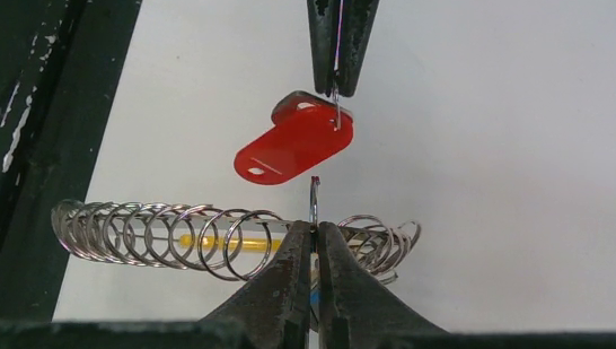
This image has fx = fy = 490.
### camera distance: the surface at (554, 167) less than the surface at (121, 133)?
No.

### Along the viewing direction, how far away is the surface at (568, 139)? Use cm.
Approximately 47.5 cm.

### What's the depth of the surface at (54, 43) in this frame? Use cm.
I'd estimate 29.7 cm.

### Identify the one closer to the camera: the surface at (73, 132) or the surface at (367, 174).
The surface at (73, 132) is closer to the camera.

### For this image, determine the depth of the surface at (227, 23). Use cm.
About 35.6 cm from the camera.

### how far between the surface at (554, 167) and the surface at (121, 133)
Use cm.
Best guess: 37.9 cm.

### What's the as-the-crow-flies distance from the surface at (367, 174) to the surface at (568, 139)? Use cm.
Roughly 24.7 cm.

